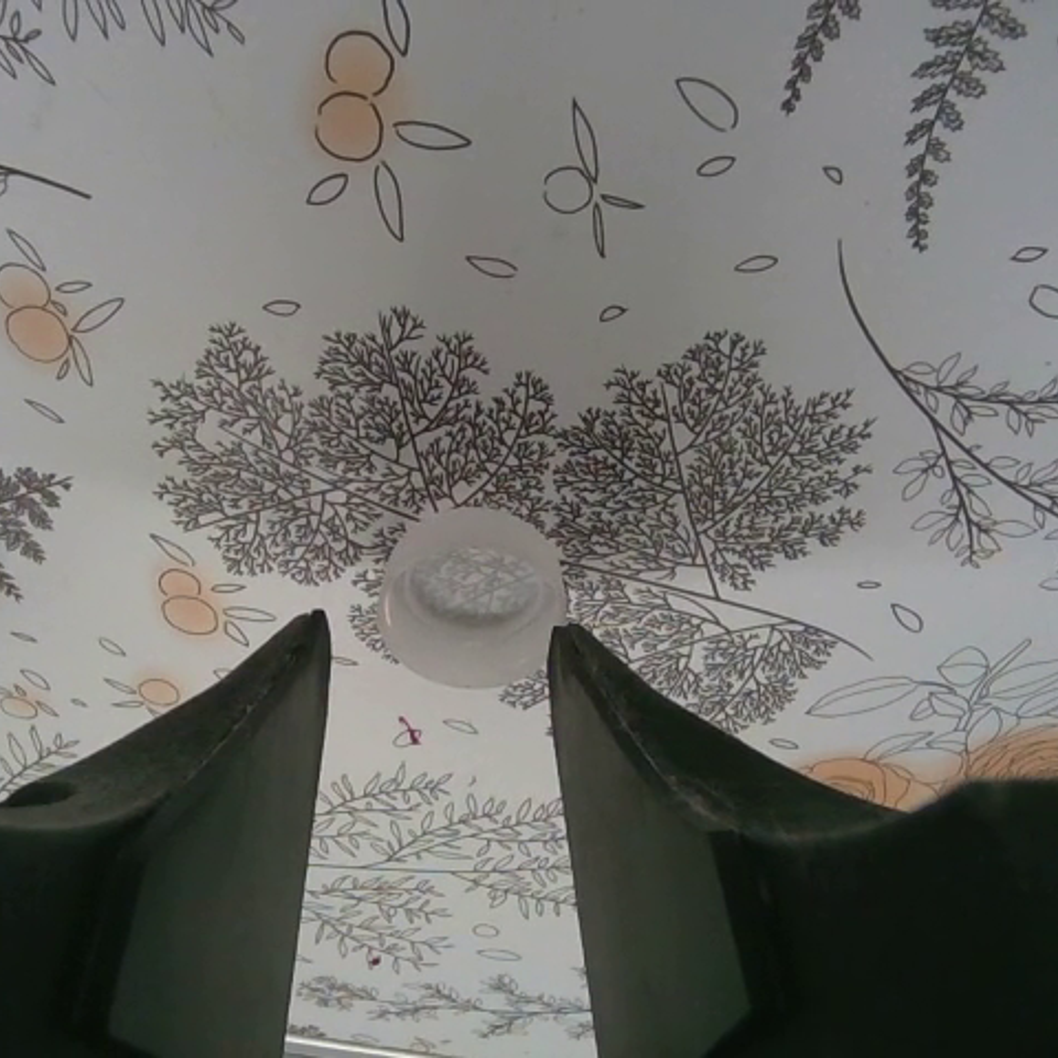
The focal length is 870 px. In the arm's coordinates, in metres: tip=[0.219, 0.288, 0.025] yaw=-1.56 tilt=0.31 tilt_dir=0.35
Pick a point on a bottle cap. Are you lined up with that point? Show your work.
Bottle cap: pixel (474, 594)
Spot straight below the gripper: (446, 585)
Offset right in the image ≈ 0.005 m
Offset up in the image ≈ -0.001 m
Image right, in the arm's axes = (cos(yaw), sin(yaw)) = (cos(-1.56), sin(-1.56)) = (0.011, -1.000)
Image up, in the arm's axes = (-sin(yaw), cos(yaw)) = (1.000, 0.011)
Move = offset right × image right + offset up × image up = 0.005 × (0.011, -1.000) + (-0.001) × (1.000, 0.011) = (-0.001, -0.005) m
New position = tip + move = (0.219, 0.288) + (-0.001, -0.005) = (0.218, 0.283) m
Distance to move = √((-0.001)² + (-0.005)²) = 0.005 m
Lined up (within 0.02 m)? 0.005 < 0.02, so yes
